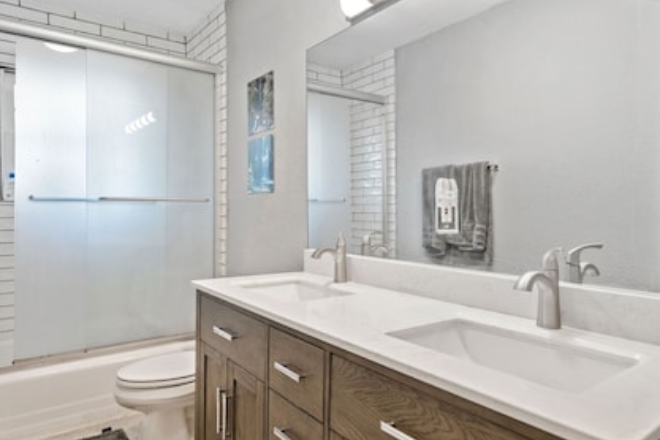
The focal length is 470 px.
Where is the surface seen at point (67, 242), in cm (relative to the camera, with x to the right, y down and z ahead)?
(-150, 13, 274)

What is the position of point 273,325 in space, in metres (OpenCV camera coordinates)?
(-0.16, 0.30, 1.37)

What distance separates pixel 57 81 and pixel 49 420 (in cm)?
183

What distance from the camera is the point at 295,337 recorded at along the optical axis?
127 cm

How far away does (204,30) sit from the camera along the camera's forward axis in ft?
10.7

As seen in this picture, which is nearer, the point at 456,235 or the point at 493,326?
the point at 493,326

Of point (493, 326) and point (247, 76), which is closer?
point (493, 326)

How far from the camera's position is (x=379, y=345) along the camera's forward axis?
102 centimetres

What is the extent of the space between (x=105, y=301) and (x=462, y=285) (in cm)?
225

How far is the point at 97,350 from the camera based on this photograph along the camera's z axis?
110 inches

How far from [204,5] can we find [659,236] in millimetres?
2884

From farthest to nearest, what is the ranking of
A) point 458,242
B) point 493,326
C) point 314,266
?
point 314,266 > point 458,242 > point 493,326

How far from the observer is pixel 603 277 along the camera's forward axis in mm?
1157

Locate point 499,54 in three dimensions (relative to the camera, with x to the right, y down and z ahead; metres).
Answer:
(0.53, -0.51, 1.41)

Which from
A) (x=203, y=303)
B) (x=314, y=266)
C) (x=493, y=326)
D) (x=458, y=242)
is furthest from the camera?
(x=314, y=266)

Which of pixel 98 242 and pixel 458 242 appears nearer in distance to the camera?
pixel 458 242

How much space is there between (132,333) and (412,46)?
2361 millimetres

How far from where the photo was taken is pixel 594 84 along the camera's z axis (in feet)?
3.86

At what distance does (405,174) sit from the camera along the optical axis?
1.75m

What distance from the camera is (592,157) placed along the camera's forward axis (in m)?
1.19

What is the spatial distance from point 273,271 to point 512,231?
1401 mm

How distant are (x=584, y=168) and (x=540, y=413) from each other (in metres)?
0.75

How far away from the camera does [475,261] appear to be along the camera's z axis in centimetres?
146
